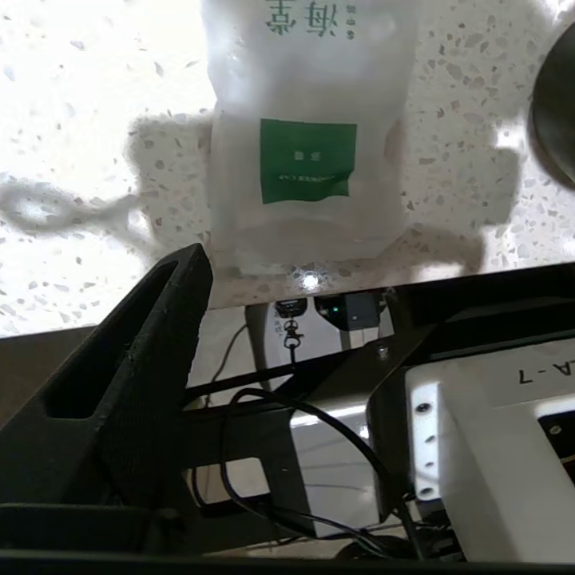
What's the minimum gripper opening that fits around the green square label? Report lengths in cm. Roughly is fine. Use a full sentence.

The green square label measures 3 cm across.

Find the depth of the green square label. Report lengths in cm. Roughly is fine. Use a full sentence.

The range from the camera to the green square label is 16 cm.

